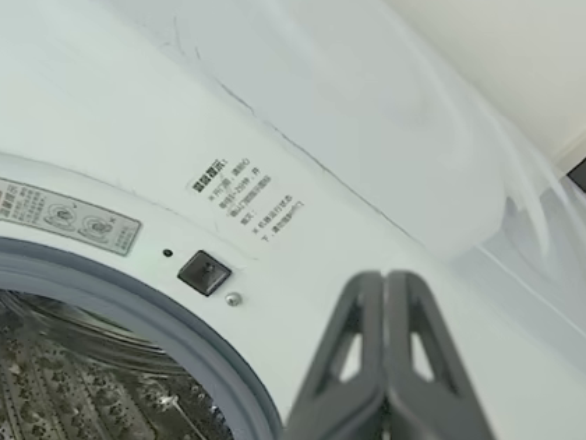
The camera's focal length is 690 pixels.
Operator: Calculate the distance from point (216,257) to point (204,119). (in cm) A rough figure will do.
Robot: It comes to 9 cm.
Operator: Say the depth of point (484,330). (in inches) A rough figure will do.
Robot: That's 14 in.
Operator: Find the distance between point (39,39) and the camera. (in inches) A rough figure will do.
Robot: Somewhere near 12 in.
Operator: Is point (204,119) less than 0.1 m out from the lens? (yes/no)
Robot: No.
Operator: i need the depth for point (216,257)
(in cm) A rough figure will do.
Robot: Estimated at 38 cm.
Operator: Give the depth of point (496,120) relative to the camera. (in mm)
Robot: The depth is 790 mm.
